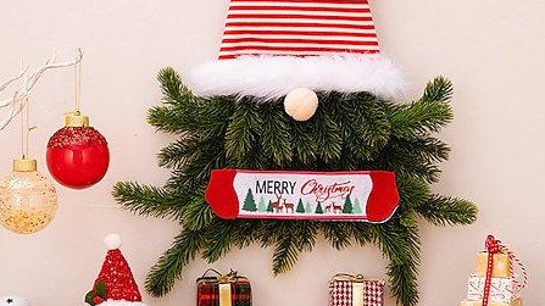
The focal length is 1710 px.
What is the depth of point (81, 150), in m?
1.638
